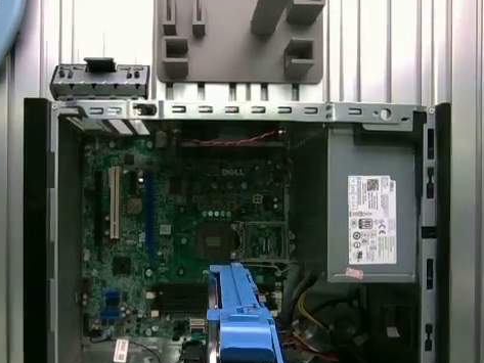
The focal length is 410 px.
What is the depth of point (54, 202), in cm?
33.7
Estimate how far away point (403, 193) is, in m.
0.353
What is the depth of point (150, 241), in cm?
48.5
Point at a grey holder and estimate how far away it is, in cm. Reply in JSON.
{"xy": [238, 20], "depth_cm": 50.2}
